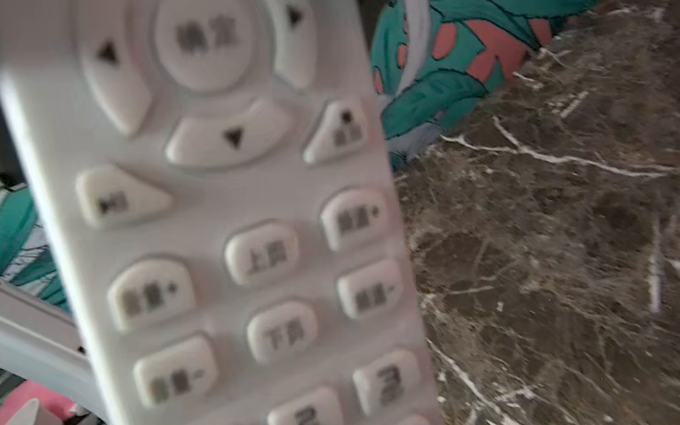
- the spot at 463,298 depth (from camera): 47.2 centimeters
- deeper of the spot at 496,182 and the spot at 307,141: the spot at 496,182
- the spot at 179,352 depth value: 5.7 centimeters
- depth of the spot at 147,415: 5.5 centimeters
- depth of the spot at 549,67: 65.4 centimeters
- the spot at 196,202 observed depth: 5.8 centimeters
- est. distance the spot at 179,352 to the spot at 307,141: 3.1 centimeters
